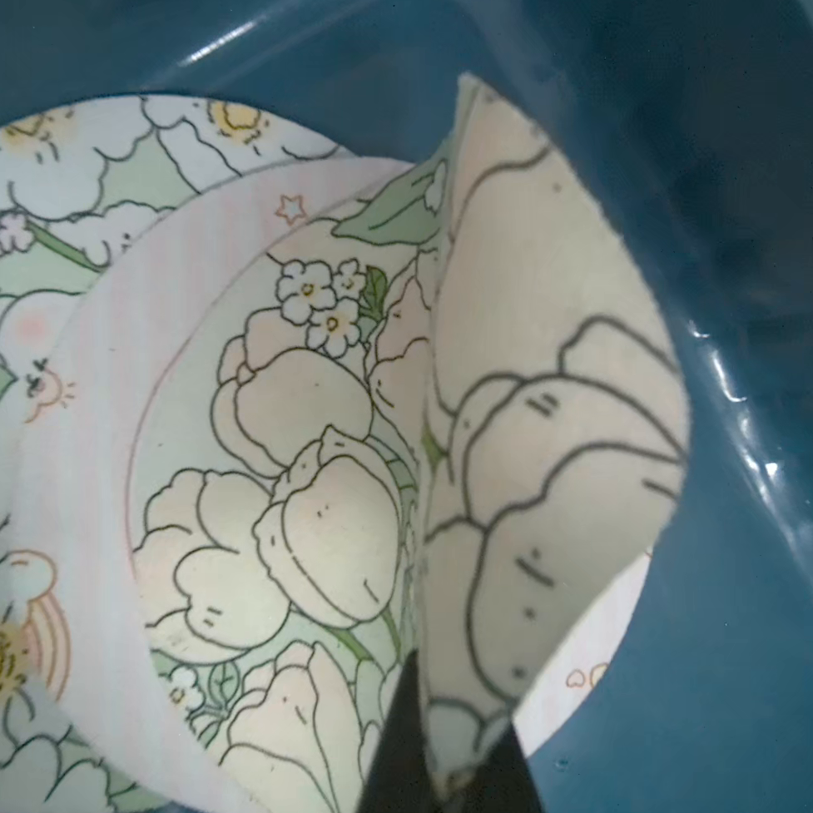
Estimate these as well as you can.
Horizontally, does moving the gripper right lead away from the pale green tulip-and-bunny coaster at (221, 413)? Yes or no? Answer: Yes
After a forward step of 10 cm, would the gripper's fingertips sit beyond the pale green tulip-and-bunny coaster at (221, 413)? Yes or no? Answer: Yes
